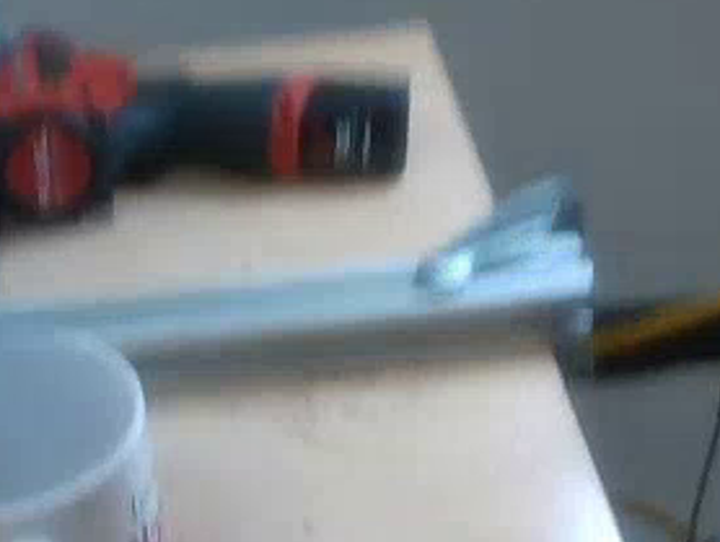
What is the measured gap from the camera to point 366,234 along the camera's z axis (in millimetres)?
682

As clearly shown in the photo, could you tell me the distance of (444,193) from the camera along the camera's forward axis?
70.5 cm

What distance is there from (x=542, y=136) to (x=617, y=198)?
0.338 ft

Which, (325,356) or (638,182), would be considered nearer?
(325,356)

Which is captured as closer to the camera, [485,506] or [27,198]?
[485,506]

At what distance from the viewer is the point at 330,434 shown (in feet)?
1.90

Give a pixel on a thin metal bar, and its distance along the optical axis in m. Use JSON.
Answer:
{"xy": [309, 309], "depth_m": 0.595}

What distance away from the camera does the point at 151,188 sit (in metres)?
0.72

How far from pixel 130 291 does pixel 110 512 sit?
0.731ft

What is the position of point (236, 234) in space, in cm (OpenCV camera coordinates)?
(-5.3, -1.6, 68.6)

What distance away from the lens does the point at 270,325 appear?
23.28 inches

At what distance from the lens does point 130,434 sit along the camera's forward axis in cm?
44.6

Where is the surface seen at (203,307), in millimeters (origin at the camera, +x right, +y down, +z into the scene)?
(-59, 14, 599)

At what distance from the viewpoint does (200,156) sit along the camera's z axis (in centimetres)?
71.7

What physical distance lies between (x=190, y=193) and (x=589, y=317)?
198 mm

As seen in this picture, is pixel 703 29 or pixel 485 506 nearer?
pixel 485 506

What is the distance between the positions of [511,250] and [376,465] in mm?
102

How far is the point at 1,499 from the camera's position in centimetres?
50.6
